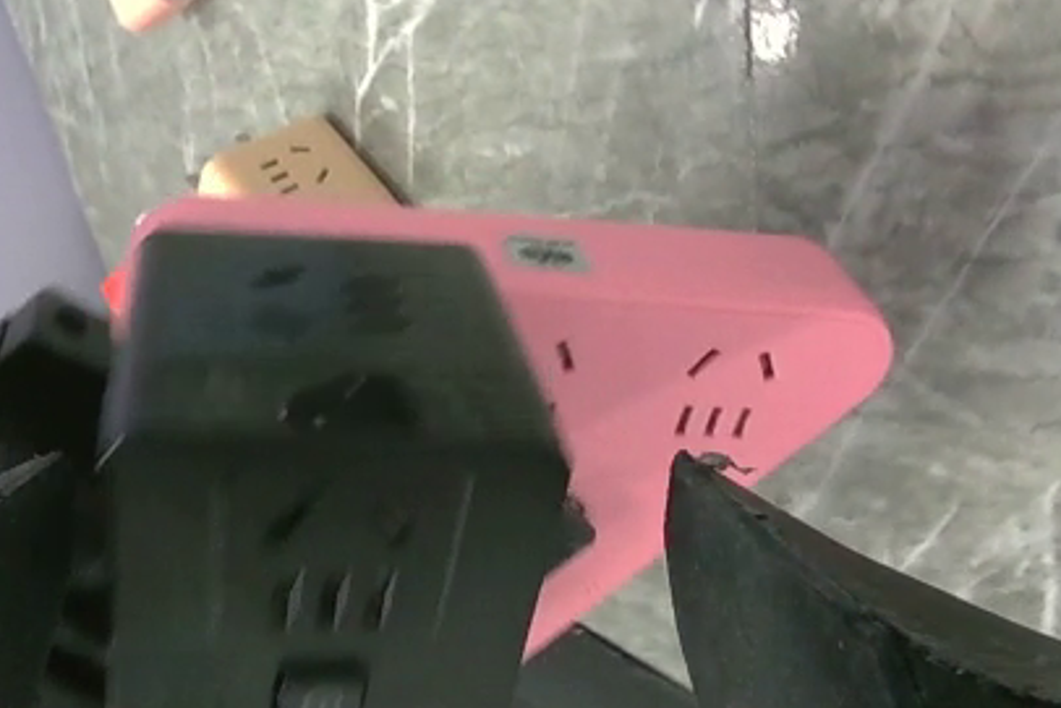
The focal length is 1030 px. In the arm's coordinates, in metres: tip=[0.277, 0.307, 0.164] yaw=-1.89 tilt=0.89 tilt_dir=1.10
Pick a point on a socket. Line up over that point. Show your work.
Socket: pixel (714, 346)
Spot straight below the gripper: (364, 482)
Offset right in the picture ≈ 0.003 m
Offset up in the picture ≈ -0.019 m, ignoring height (the point only appears above the landing spot because of the viewpoint)
Picture right, in the arm's axes = (cos(yaw), sin(yaw)) = (cos(-1.89), sin(-1.89)) = (-0.314, -0.949)
Picture up, in the arm's axes = (-sin(yaw), cos(yaw)) = (0.949, -0.314)
Move = offset right * picture right + offset up * picture up = 0.003 * (-0.314, -0.949) + (-0.019) * (0.949, -0.314) = (-0.019, 0.003) m
Target = tip + move = (0.277, 0.307) + (-0.019, 0.003) = (0.258, 0.310) m
Length of the move = sqrt((-0.019)^2 + 0.003^2) = 0.019 m
Lined up before the move (within 0.02 m)? 0.019 < 0.02, so yes
